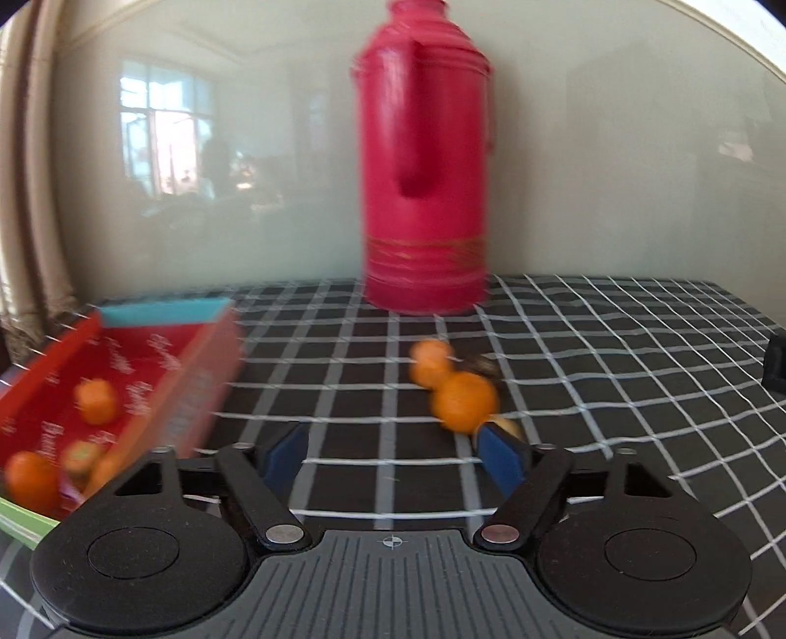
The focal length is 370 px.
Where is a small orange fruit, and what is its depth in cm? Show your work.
Location: (465, 400)
Endpoints: (441, 421), (488, 381)
Size in pixels = √((488 - 441)² + (421 - 381)²) = 62 px
True size ≈ 3.7 cm
Depth = focal length × true size / size in pixels = 370 × 3.7 / 62 = 22.1 cm
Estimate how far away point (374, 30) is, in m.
0.36
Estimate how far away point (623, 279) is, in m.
0.48
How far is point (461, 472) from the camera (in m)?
0.19
